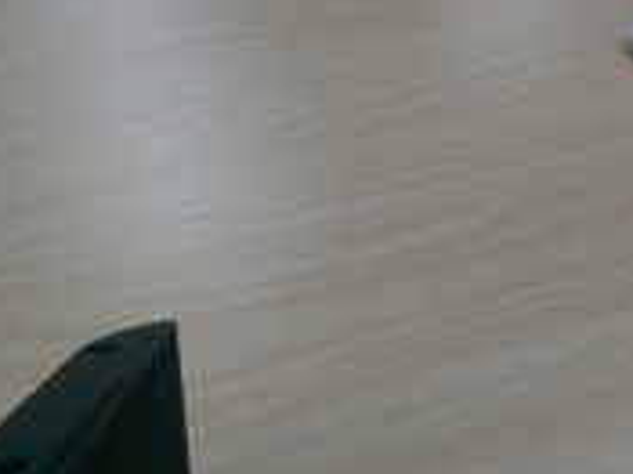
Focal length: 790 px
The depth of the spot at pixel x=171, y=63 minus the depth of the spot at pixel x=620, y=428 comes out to 16 centimeters.
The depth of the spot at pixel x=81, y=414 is 8 centimeters.
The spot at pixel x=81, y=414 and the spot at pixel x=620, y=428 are 15 centimeters apart.
